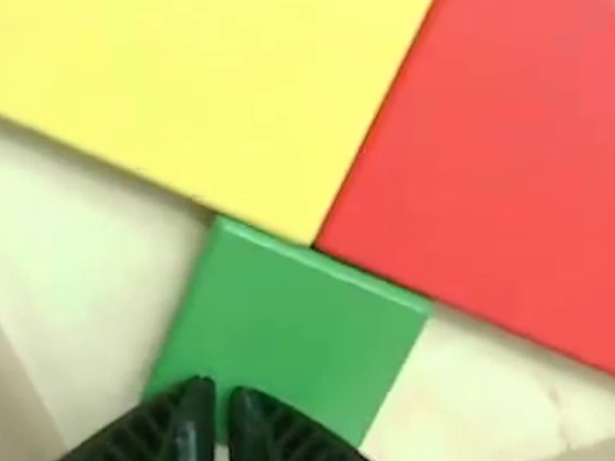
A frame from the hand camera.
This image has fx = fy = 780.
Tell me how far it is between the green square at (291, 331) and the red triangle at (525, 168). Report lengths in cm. Taking depth into account, the green square at (291, 331) and the red triangle at (525, 168) are 4.1 centimeters apart.
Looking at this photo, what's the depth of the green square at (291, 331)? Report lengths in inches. In this image, the depth of the green square at (291, 331) is roughly 4.6 inches.
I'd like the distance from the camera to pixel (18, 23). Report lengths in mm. Measured from the camera, pixel (18, 23) is 103 millimeters away.
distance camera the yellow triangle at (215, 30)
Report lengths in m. The estimated depth of the yellow triangle at (215, 30) from the camera is 0.104 meters.
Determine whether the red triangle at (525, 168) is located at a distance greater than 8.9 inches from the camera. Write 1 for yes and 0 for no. 0
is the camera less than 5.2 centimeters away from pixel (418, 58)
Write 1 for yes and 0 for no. 0
